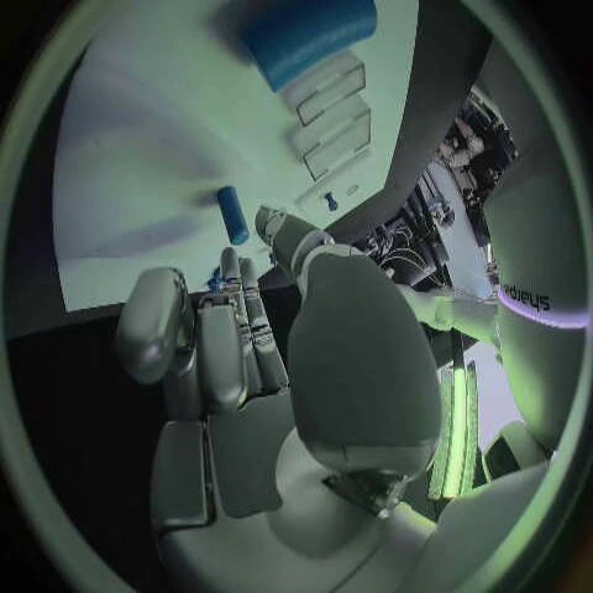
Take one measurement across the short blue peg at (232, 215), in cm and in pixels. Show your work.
Actual size ≈ 4.5 cm
Edge pixels: (223, 187), (241, 243)
Apparent size = √((241 − 223)² + (243 − 187)²) = 59 px
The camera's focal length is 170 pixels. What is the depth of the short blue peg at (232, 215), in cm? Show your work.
Depth = focal length × actual size / apparent size = 170 × 4.5 / 59 = 13.0 cm
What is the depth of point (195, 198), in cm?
12.1
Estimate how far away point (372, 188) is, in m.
0.274
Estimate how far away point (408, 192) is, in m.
0.404
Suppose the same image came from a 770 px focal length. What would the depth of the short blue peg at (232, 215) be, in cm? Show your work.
Depth = focal length × actual size / apparent size = 770 × 4.5 / 59 = 58.7 cm
